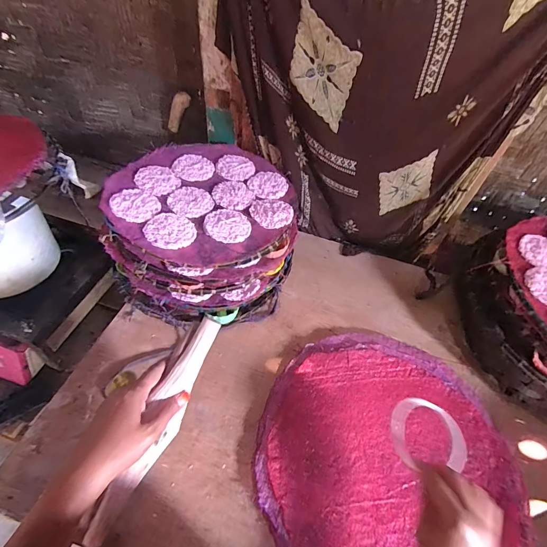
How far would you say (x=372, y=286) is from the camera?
715mm

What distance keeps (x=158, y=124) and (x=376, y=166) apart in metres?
0.633

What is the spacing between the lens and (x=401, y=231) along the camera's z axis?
756 mm

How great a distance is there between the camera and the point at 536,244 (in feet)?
2.028

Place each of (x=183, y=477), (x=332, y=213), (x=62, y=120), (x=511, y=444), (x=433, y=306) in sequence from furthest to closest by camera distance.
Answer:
(x=62, y=120)
(x=332, y=213)
(x=433, y=306)
(x=511, y=444)
(x=183, y=477)

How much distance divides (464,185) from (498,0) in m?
0.277

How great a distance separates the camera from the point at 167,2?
26.55 inches

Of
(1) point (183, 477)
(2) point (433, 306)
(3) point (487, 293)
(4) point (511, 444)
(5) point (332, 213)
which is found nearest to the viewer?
(1) point (183, 477)

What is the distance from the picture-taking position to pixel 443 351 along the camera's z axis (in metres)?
0.619

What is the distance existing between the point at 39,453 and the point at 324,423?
1.332 ft

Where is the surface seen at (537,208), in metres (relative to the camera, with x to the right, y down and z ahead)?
(0.602, -0.149, 0.745)

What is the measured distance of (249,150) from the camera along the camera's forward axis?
743mm

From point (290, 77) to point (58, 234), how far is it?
25.92 inches

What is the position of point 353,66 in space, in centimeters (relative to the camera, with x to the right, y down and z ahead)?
(12.8, -33.0, 52.3)

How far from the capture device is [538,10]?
1.375 feet

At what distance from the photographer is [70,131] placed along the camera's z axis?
3.300 feet

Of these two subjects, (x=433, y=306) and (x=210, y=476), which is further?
(x=433, y=306)

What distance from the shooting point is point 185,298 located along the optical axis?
58.3cm

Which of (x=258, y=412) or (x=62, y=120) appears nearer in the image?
(x=258, y=412)

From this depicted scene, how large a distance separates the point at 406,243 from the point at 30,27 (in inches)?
42.21

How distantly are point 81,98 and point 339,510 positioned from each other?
1.146 m

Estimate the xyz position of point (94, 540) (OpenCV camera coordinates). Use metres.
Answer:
(-0.207, 0.309, 0.378)
